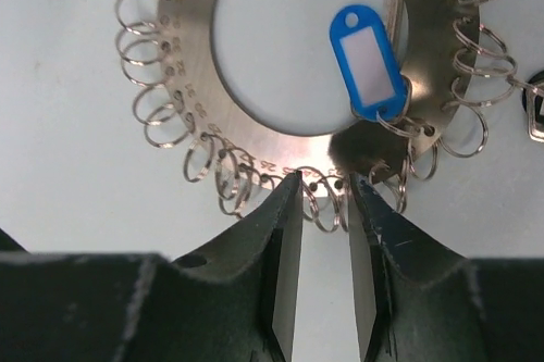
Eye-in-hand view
the blue key tag aperture needed (cm):
2.1
the blue key tag estimated length (cm):
4.8
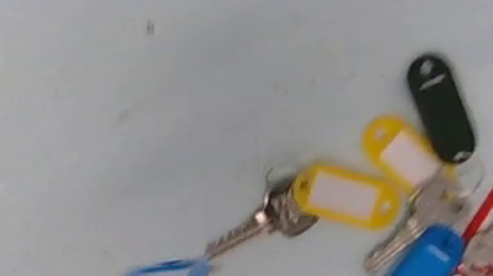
the yellow-tagged key located at (337, 193) aperture needed (cm):
2.2
